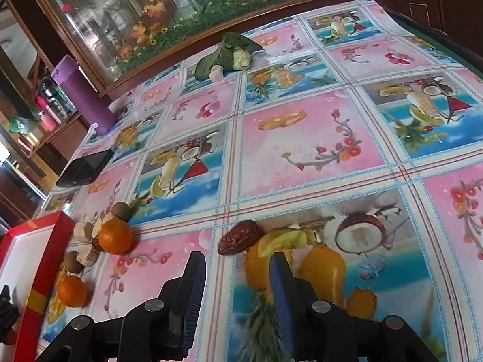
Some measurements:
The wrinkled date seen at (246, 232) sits 16.5 centimetres from the camera.
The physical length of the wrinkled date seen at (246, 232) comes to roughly 3.3 centimetres.
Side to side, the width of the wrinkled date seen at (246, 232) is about 1.8 centimetres.
